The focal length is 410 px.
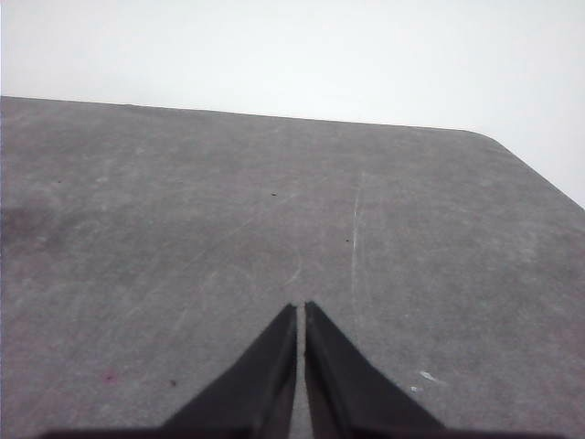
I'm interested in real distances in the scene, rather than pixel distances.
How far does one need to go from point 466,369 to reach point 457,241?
0.534ft

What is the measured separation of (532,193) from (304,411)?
0.43 m

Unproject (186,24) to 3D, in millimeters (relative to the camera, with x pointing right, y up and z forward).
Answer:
(-173, 293, 627)

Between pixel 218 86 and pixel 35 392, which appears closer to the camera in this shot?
pixel 35 392

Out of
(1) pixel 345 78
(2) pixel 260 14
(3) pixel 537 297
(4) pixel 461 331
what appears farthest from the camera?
(1) pixel 345 78

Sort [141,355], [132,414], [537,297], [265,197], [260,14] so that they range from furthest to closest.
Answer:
[260,14] → [265,197] → [537,297] → [141,355] → [132,414]

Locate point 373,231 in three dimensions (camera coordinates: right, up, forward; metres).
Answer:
(0.072, -0.013, 0.408)

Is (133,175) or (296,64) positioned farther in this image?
(296,64)

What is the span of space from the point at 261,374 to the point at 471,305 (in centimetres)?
28.3

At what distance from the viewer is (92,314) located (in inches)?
11.10

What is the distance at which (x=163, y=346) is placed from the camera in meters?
0.26

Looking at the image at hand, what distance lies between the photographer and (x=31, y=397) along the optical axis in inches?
8.89

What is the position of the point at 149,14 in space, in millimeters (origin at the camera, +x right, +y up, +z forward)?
(-225, 304, 619)

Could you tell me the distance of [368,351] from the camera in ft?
0.90

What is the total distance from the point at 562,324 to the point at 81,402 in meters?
0.33

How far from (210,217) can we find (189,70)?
35.9 centimetres

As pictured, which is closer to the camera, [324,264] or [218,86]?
[324,264]

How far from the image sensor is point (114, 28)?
629mm

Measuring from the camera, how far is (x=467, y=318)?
312 mm

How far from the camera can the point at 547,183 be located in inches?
22.00

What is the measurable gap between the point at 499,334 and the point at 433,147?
40.2 cm

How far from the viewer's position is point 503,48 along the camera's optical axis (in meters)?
0.65

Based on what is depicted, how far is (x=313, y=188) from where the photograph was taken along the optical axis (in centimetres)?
47.9
